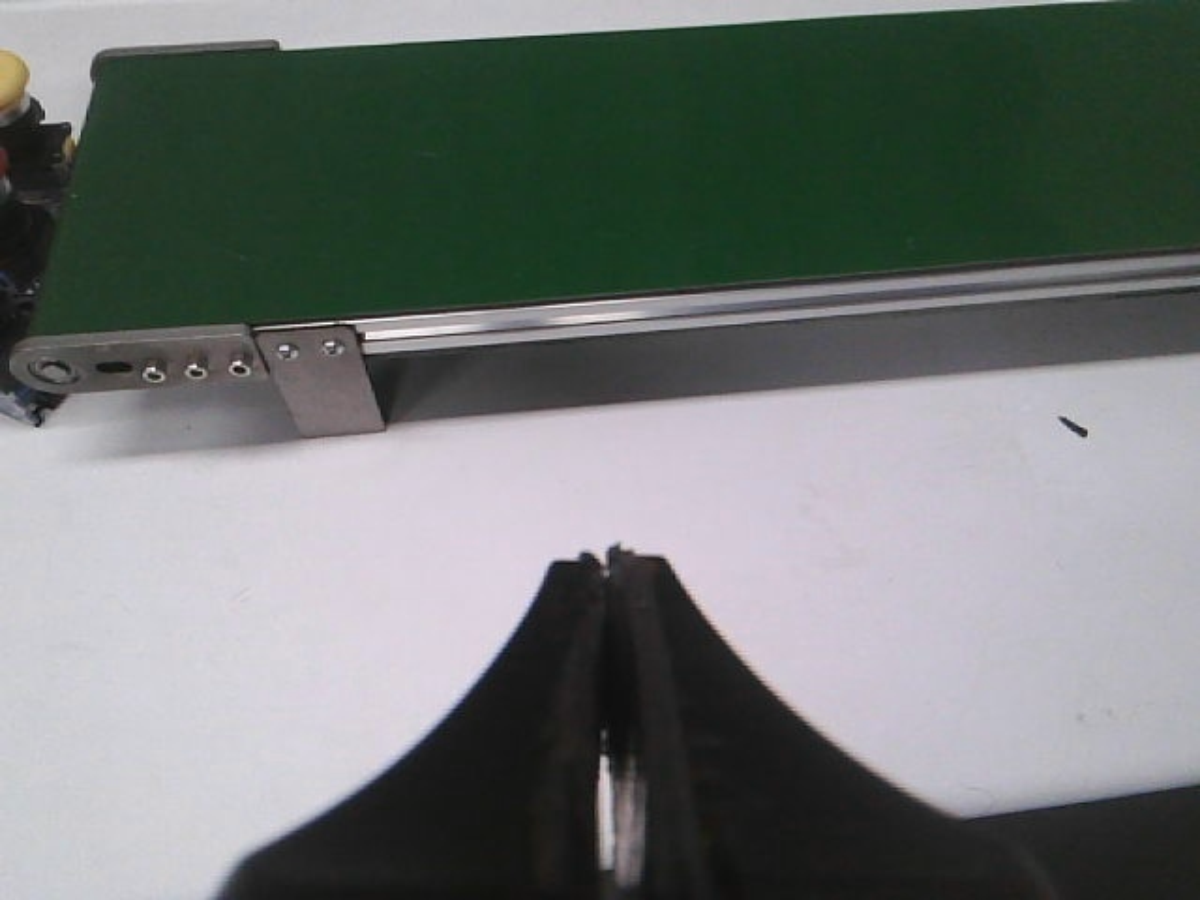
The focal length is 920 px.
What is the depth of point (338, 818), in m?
0.07
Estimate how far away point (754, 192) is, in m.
0.36
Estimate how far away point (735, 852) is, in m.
0.06
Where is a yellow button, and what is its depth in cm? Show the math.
Pixel: (14, 74)
Edge pixels: (14, 104), (15, 55)
Apparent span = √((15 − 14)² + (104 − 55)²) = 49 px
Physical span ≈ 2.0 cm
Distance from the camera = focal length × physical span / apparent span = 920 × 2.0 / 49 = 37.6 cm
